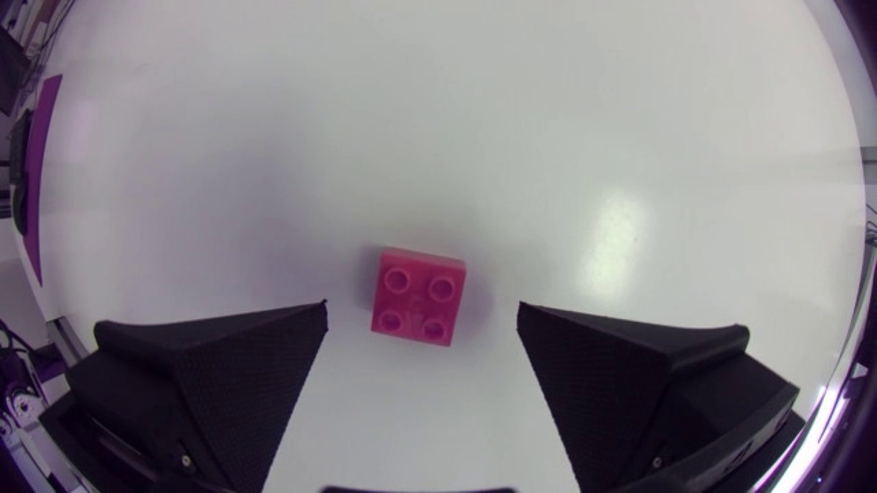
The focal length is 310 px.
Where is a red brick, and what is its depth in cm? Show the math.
Pixel: (418, 297)
Edges: (376, 288), (459, 304)
Apparent size = sqrt((459 - 376)**2 + (304 - 288)**2) = 85 px
Actual size ~ 3.1 cm
Depth = focal length * actual size / apparent size = 310 * 3.1 / 85 = 11.3 cm
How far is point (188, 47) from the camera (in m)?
0.13
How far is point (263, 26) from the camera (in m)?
0.13
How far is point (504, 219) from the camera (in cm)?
12.6
